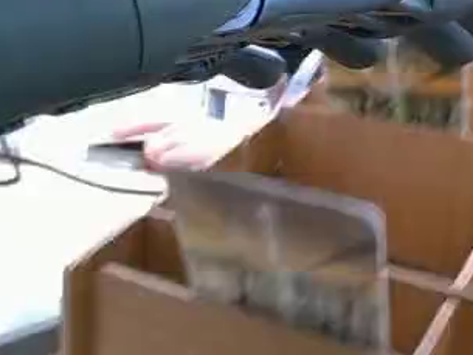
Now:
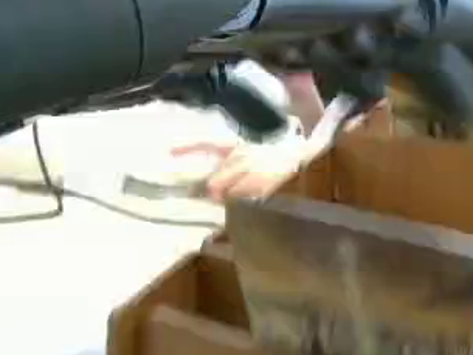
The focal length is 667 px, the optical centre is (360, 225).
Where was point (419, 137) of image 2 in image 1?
[352, 114]
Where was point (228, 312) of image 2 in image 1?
[170, 267]
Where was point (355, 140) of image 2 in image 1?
[296, 115]
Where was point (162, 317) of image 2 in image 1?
[112, 271]
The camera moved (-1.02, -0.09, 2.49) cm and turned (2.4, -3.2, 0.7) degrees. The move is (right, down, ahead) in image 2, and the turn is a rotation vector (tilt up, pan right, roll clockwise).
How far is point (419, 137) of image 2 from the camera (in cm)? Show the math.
In image 1: (352, 114)
Lens distortion: small
Corrected for the turn = (352, 114) rotated by (-2.4, 3.2, -0.7) degrees = (388, 142)
Disparity in x = 388 − 419 = -31 px
Pixels from centre = 388 − 360 = 28 px
Depth = (focal length × move right − pixels from centre × move ahead) / disparity = (667 × (-1.02) − 28 × 2.49) / (-31) = (-680.34 − 69.72) / (-31) = -750.06 / (-31) = 24.2 cm
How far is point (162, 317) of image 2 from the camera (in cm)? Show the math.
In image 1: (112, 271)
Lens distortion: small
Corrected for the turn = (112, 271) rotated by (-2.4, 3.2, -0.7) degrees = (153, 301)
Disparity in y = 301 − 317 = -16 px
Pixels from centre = 301 − 225 = 76 px
Depth = (focal length × move down − pixels from centre × move ahead) / disparity = (667 × (-0.09) − 76 × 2.49) / (-16) = (-60.03 − 189.24) / (-16) = -249.27 / (-16) = 15.6 cm
